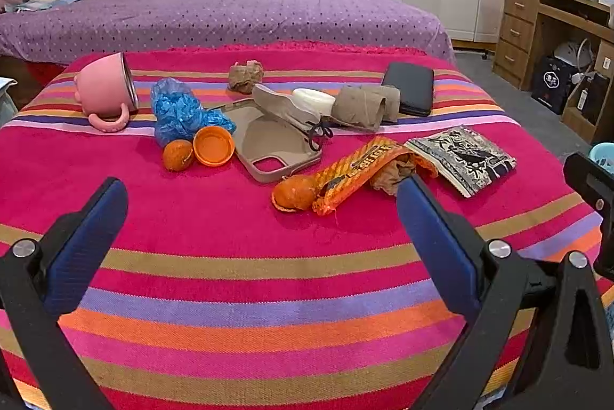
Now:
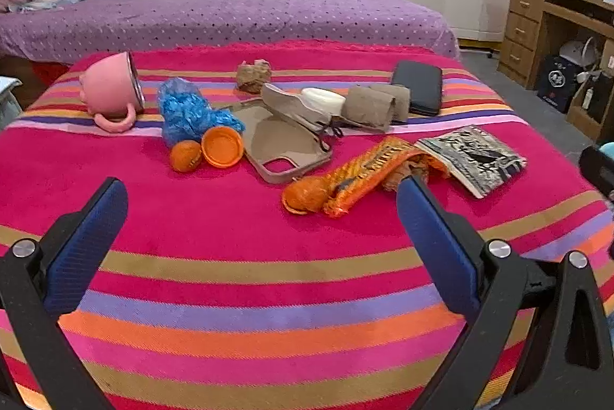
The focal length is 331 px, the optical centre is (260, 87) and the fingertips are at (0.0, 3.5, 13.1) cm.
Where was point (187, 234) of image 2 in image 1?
[182, 232]
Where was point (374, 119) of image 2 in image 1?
[365, 120]
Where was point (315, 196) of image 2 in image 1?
[304, 194]
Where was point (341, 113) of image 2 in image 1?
[331, 114]
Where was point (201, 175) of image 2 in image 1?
[192, 174]
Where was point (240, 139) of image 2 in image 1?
[231, 138]
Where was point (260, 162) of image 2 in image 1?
[250, 161]
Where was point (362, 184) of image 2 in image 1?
[350, 183]
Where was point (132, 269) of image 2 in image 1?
[128, 266]
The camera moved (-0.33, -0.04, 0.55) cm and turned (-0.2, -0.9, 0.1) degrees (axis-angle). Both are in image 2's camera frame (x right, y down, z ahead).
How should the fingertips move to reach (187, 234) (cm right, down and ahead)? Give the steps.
In image 1: (182, 232)
Lens distortion: too large to triangulate
Depth by eye ≈ 22.5 cm
Right of the camera ≈ -5.4 cm
Down from the camera ≈ 10.9 cm
From the fingertips = (right, down, depth) − fingertips = (-5.4, 10.9, 22.5) − (0.0, 3.5, 13.1) = (-5.4, 7.4, 9.4) cm
Is that point where the fingertips would close? no
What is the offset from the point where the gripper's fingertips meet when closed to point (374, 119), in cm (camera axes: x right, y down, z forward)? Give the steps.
In image 1: (365, 120)
Lens distortion: small
Without the rotation = (365, 120) rotated by (0.2, 0.9, -0.1) degrees = (371, 119)
Parallax in x = 371 − 374 = -3 px, too small to triangulate
Depth by eye ≈ 34.5 cm
Right of the camera ≈ 12.5 cm
Down from the camera ≈ 3.5 cm
From the fingertips = (right, down, depth) − fingertips = (12.5, 3.5, 34.5) − (0.0, 3.5, 13.1) = (12.5, 0.0, 21.4) cm
Is that point where the fingertips would close? no
